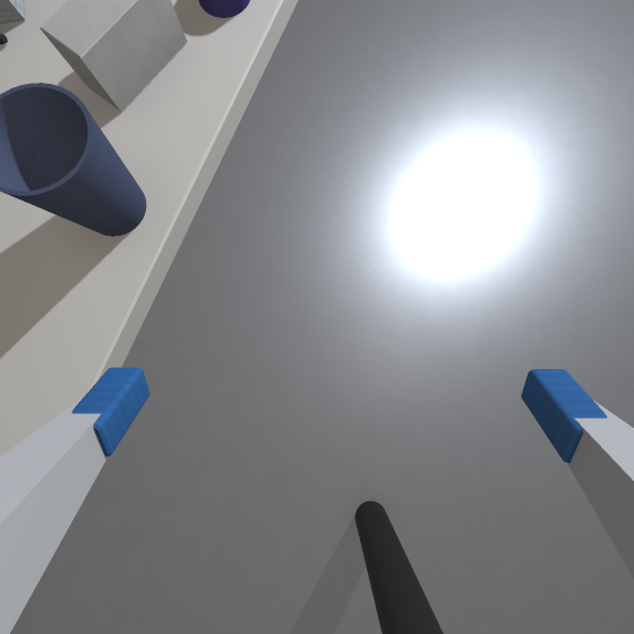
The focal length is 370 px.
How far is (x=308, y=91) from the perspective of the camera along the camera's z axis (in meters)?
1.27

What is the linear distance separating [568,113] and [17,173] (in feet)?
5.08

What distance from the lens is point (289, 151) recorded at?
1.23m

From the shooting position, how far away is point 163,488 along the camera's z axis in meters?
1.08

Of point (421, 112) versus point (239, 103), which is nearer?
point (239, 103)

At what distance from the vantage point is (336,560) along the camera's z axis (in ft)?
3.42

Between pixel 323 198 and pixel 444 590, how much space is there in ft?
3.91

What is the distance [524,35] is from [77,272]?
64.29 inches

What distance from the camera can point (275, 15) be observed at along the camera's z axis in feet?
1.15

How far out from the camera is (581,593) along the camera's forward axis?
1.02m

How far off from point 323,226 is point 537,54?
95.6 centimetres

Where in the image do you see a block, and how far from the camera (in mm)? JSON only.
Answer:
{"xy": [116, 43], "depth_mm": 290}

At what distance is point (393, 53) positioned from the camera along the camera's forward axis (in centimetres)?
128.5

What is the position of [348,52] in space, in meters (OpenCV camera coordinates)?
(0.107, -0.909, 1.287)

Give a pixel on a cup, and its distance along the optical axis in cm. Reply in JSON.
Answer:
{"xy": [53, 148], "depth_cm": 27.3}

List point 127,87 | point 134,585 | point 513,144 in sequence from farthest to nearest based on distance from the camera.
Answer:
point 513,144, point 134,585, point 127,87

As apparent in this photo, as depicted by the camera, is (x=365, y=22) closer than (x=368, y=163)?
No

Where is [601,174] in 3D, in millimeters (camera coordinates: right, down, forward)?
(920, -459, 1209)

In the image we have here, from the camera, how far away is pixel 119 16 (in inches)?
11.05
